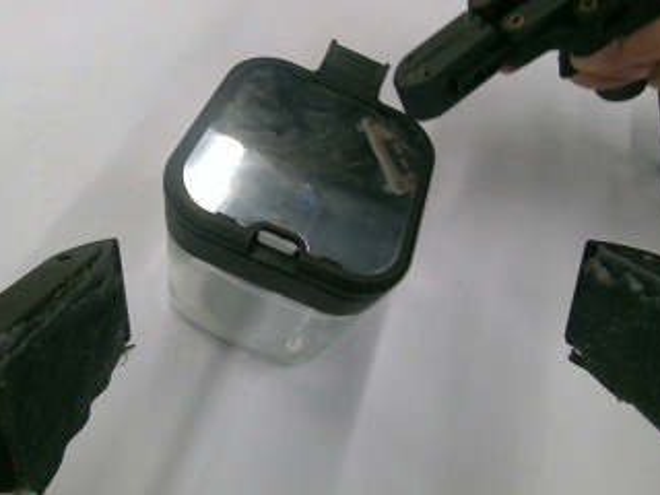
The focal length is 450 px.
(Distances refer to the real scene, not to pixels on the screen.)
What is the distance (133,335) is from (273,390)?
62mm

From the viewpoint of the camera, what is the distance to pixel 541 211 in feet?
0.930

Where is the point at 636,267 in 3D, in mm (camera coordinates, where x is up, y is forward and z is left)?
(-3, 74, -48)

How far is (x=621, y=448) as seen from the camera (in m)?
0.219

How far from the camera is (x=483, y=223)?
0.264 m

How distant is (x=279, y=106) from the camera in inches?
5.61

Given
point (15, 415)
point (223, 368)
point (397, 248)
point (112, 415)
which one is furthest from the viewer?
point (223, 368)

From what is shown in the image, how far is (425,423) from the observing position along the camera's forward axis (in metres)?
0.196

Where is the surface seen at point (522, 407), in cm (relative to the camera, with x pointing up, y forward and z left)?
(-7.5, 21.4, -8.9)

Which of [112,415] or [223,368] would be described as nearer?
[112,415]

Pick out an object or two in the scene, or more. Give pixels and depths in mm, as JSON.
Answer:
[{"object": "black lid", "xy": [298, 207], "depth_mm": 127}]

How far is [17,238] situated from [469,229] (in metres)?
0.225

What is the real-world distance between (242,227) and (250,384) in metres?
0.087

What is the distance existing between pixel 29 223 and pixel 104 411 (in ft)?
0.293

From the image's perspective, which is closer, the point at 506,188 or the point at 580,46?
the point at 580,46

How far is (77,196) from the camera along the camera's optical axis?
19.9cm

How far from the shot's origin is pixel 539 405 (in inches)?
8.56

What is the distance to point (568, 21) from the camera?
0.550 feet
